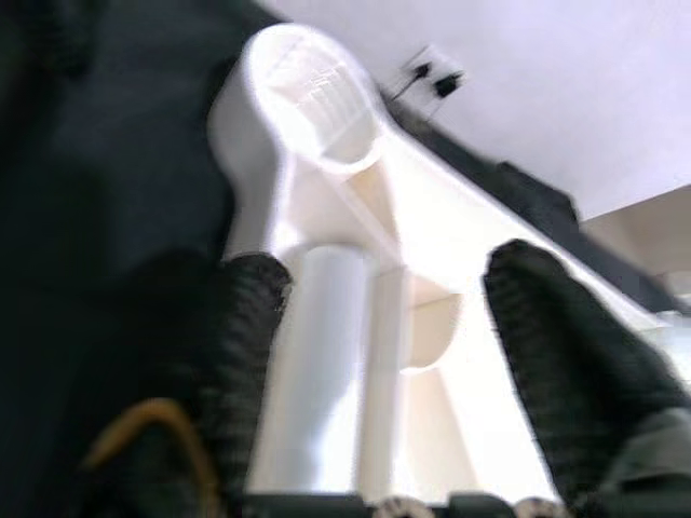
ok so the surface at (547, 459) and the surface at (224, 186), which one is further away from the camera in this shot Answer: surface at (224, 186)
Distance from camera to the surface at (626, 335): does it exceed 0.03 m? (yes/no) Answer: Yes.
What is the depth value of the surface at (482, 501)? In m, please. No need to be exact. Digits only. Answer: 0.06
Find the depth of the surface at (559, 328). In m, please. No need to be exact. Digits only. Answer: 0.07
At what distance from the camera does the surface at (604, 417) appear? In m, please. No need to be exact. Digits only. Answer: 0.06
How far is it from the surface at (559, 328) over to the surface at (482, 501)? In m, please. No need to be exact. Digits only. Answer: 0.03
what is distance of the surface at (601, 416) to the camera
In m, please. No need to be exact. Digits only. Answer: 0.06
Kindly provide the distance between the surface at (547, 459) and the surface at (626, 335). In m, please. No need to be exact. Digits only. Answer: 0.02
